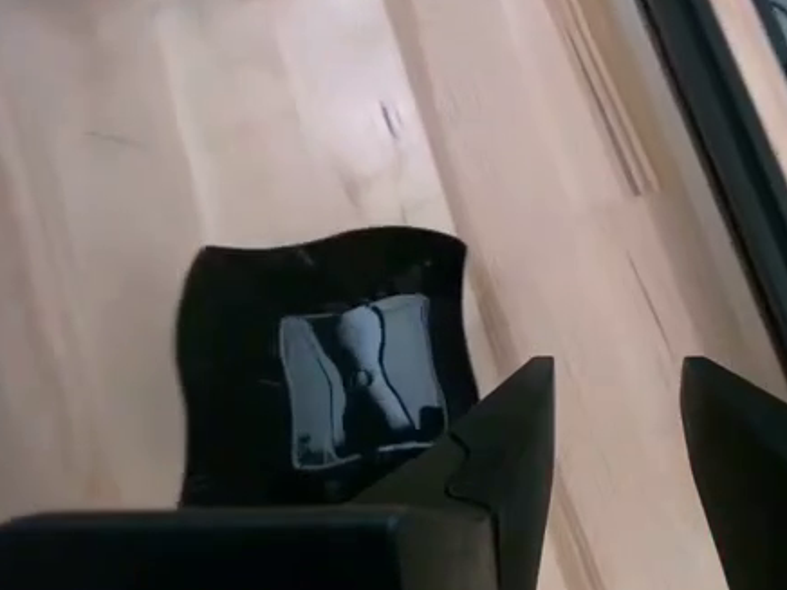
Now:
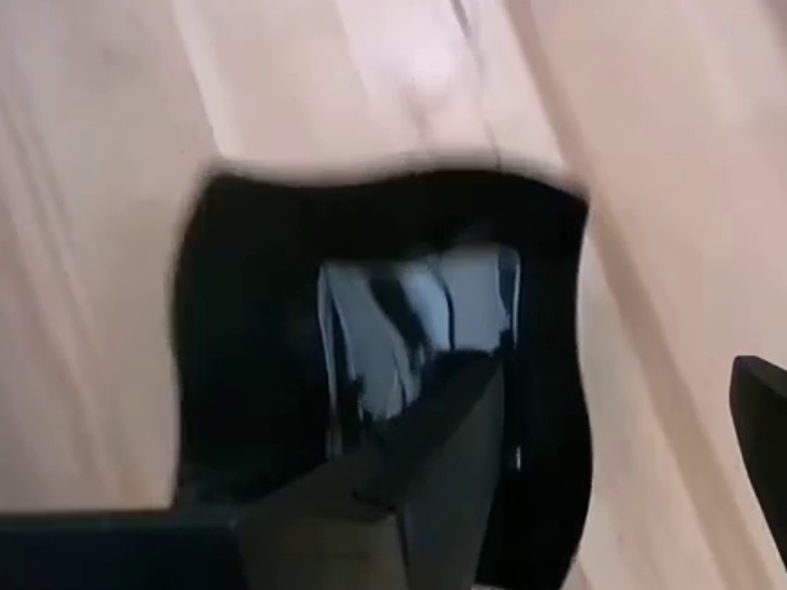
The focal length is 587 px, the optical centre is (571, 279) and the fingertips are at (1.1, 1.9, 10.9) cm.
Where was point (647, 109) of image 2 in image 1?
[517, 198]
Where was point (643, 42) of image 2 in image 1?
[518, 152]
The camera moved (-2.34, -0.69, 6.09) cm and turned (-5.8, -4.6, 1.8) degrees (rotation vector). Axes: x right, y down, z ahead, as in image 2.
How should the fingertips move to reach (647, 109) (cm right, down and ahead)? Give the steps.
Same point in image 1: (517, 198)
Lens distortion: small
Corrected for the turn = (517, 198) rotated by (5.8, 4.6, -1.8) degrees = (560, 138)
Shift in x = 560 - 647 = -87 px
Pixels from centre = 560 - 571 = -11 px
Depth = (focal length · move right - pixels from centre · move ahead) / shift = (587 · (-2.34) - (-11) · 6.09) / (-87) = (-1373.58 - (-66.99)) / (-87) = -1306.59 / (-87) = 15.0 cm
Right of the camera = (x - centre x) · depth / focal length = (647 - 571) · 15.0 / 587 = 1.9 cm
Down from the camera = (y - centre y) · depth / focal length = (109 - 279) · 15.0 / 587 = -4.3 cm
Offset = (right, down, depth) - fingertips = (1.9, -4.3, 15.0) - (1.1, 1.9, 10.9) = (0.8, -6.2, 4.1) cm
Between the fingers? no
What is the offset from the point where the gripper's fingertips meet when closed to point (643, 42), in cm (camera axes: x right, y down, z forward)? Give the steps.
Same point in image 1: (518, 152)
Lens distortion: small
Corrected for the turn = (518, 152) rotated by (5.8, 4.6, -1.8) degrees = (560, 90)
Shift in x = 560 - 643 = -83 px
Pixels from centre = 560 - 571 = -11 px
Depth = (focal length · move right - pixels from centre · move ahead) / shift = (587 · (-2.34) - (-11) · 6.09) / (-83) = (-1373.58 - (-66.99)) / (-83) = -1306.59 / (-83) = 15.7 cm
Right of the camera = (x - centre x) · depth / focal length = (643 - 571) · 15.7 / 587 = 1.9 cm
Down from the camera = (y - centre y) · depth / focal length = (42 - 279) · 15.7 / 587 = -6.3 cm
Offset = (right, down, depth) - fingertips = (1.9, -6.3, 15.7) - (1.1, 1.9, 10.9) = (0.8, -8.2, 4.8) cm
Between the fingers? no
